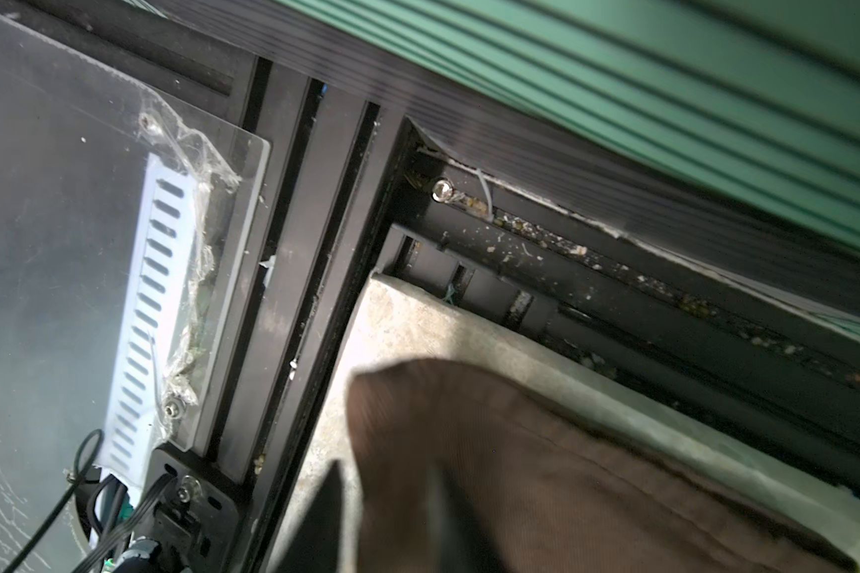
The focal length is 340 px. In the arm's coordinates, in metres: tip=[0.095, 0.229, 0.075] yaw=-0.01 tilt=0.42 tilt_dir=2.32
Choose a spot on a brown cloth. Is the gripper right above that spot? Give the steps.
Brown cloth: pixel (581, 503)
Where the gripper would land: (423, 378)
Offset right in the picture ≈ 0.065 m
Offset up in the picture ≈ -0.037 m
Picture right, in the arm's axes = (cos(yaw), sin(yaw)) = (cos(-0.01), sin(-0.01)) = (1.000, -0.010)
Picture up, in the arm's axes = (-sin(yaw), cos(yaw)) = (0.010, 1.000)
Move = offset right × picture right + offset up × picture up = 0.065 × (1.000, -0.010) + (-0.037) × (0.010, 1.000) = (0.065, -0.038) m
Target = tip + move = (0.095, 0.229) + (0.065, -0.038) = (0.160, 0.191) m
Length of the move = √(0.065² + (-0.038)²) = 0.075 m
Lined up (within 0.02 m)? 0.075 ≥ 0.02, so no
